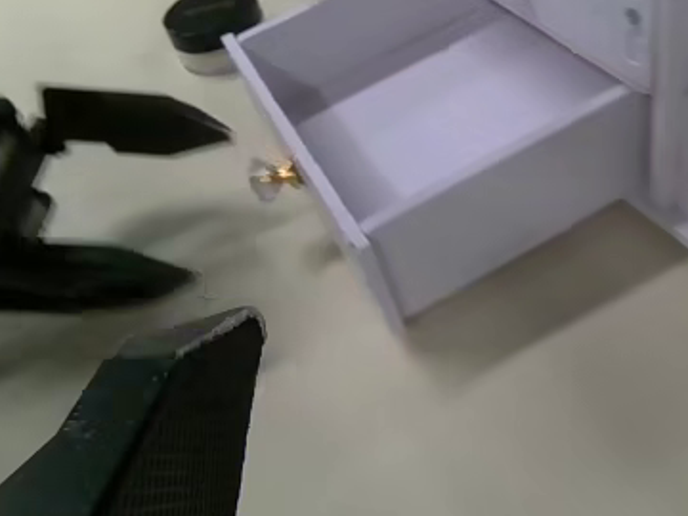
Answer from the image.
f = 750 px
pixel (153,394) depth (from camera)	7.2 cm
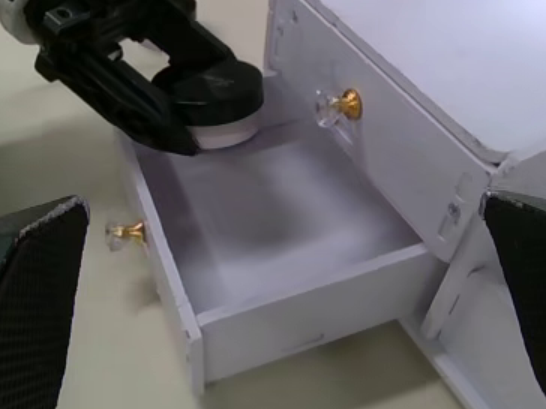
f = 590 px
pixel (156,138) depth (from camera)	25.8 cm
